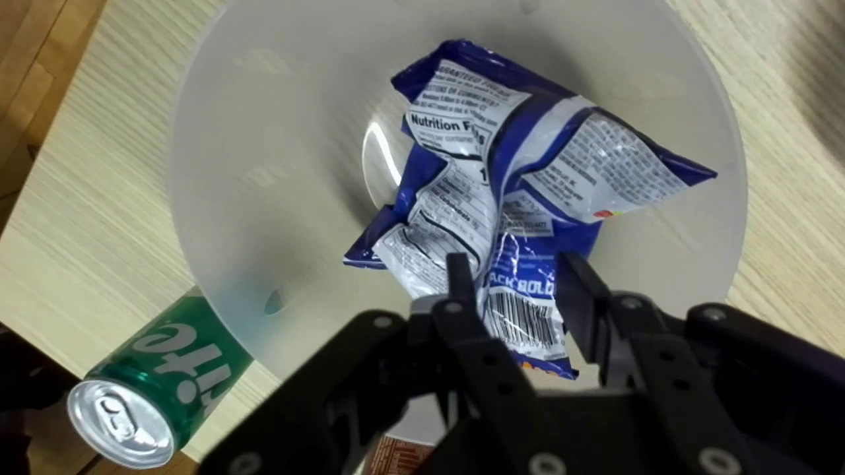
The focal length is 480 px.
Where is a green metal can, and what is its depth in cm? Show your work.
Pixel: (159, 389)
Edge pixels: (123, 343), (195, 431)
Span in pixels = sqrt((195 - 123)^2 + (431 - 343)^2) = 114 px
Actual span ≈ 5.5 cm
Distance = focal length * actual span / span in pixels = 480 * 5.5 / 114 = 23.2 cm
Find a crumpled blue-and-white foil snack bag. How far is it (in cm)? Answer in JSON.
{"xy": [521, 214], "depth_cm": 19.4}
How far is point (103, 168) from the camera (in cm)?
29.0
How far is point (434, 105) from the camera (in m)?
0.183
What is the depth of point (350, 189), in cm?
26.4
